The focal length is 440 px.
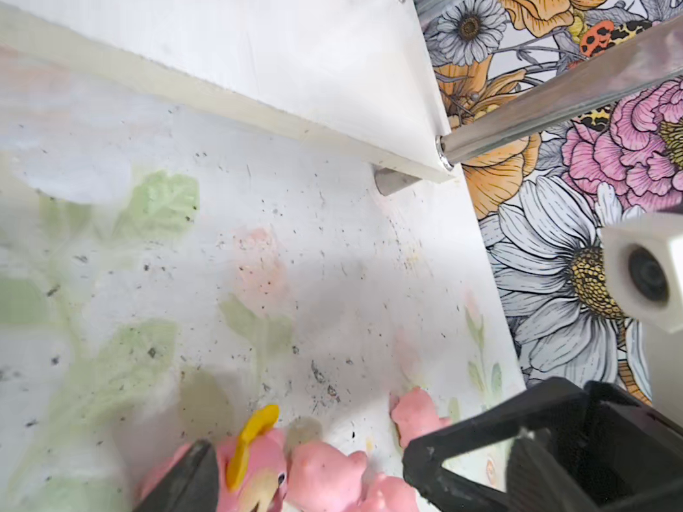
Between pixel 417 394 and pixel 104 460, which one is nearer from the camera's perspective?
pixel 104 460

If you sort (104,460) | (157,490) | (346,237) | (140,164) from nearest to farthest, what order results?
(157,490), (104,460), (140,164), (346,237)

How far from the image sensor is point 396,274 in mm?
381

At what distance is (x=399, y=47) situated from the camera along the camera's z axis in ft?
1.141

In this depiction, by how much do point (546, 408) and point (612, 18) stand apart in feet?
2.148

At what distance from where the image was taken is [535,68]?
66.4cm

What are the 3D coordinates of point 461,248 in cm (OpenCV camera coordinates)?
(15.1, -1.2, 54.0)

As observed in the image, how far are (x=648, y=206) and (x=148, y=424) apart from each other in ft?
2.164

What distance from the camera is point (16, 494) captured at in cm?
14.4

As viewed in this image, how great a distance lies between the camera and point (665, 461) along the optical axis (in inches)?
5.67

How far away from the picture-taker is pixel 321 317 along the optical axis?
28.2 cm

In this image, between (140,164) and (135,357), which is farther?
(140,164)

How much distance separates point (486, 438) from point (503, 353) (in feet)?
1.359

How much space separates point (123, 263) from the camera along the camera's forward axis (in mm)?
187

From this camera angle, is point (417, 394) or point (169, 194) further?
point (417, 394)

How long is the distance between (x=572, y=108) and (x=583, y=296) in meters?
0.413

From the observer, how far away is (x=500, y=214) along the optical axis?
0.701 metres

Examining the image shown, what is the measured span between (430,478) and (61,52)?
183 mm

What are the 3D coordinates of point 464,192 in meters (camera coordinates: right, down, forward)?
(0.177, -0.088, 0.613)

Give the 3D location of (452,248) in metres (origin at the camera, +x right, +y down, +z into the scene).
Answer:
(0.133, -0.011, 0.513)

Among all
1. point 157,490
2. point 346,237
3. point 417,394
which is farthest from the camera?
point 346,237

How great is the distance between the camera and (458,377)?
0.427 meters
